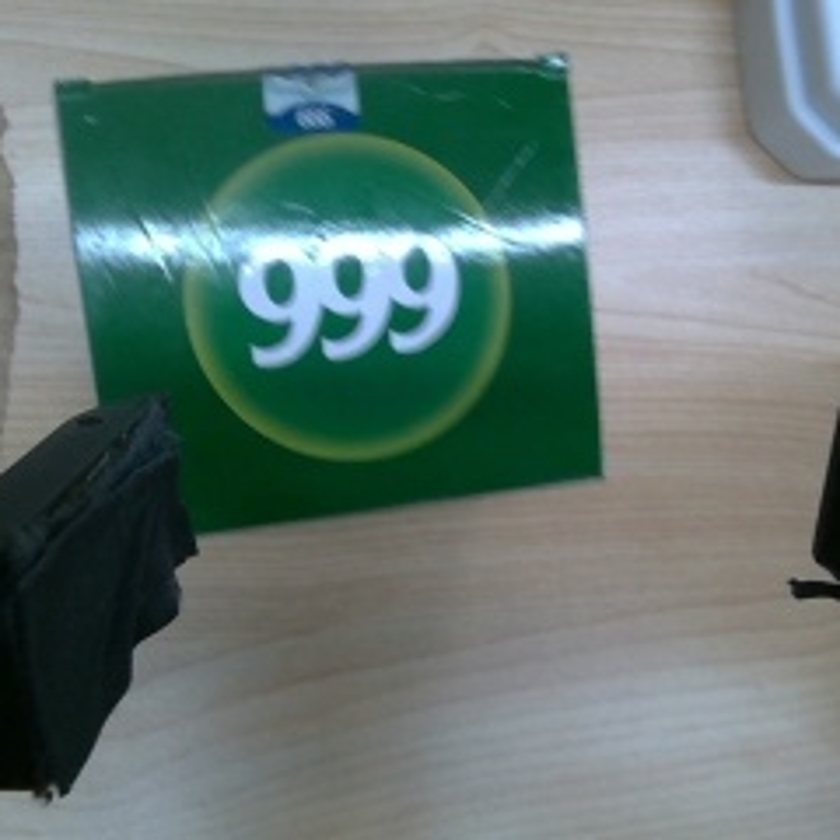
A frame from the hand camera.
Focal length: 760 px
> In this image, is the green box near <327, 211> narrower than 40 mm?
No
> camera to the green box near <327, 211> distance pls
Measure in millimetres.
Around 125 mm
